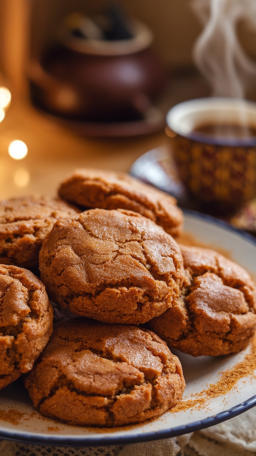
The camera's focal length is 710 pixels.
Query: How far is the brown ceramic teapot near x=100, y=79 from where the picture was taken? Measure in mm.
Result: ~638 millimetres
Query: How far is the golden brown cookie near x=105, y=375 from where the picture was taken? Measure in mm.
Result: ~355 millimetres
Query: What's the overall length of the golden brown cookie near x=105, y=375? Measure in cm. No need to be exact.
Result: ~8 centimetres
